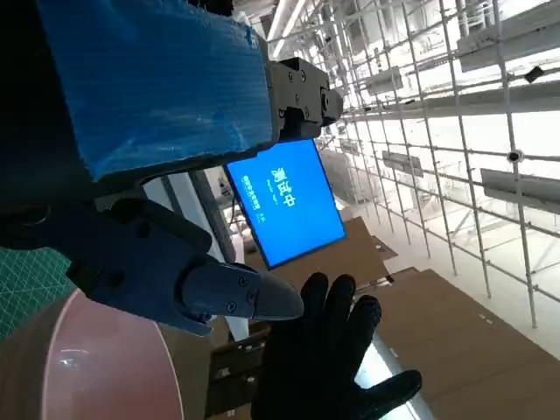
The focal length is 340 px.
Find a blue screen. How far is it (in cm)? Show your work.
Pixel: (288, 206)
Opposite edges: (246, 218), (328, 183)
Apparent span = sqrt((328 - 246)**2 + (218 - 183)**2) = 89 px
Real span ~ 33.1 cm
Distance from the camera = focal length * real span / apparent span = 340 * 33.1 / 89 = 126.4 cm
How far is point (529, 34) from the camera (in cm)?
228.5
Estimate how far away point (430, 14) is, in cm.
340.3
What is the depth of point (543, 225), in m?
2.976
